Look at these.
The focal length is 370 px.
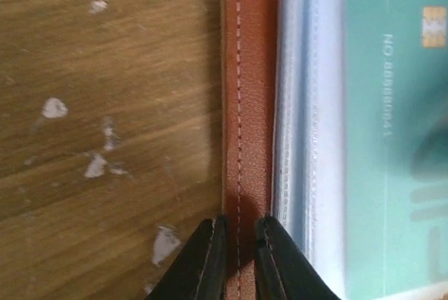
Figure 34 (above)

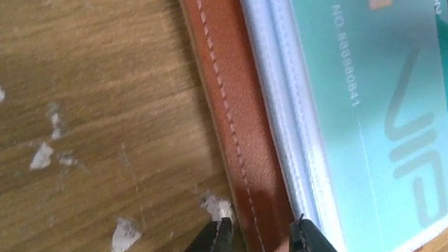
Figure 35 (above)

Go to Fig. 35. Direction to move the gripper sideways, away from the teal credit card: left.
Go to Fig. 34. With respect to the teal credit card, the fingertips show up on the left side of the frame.
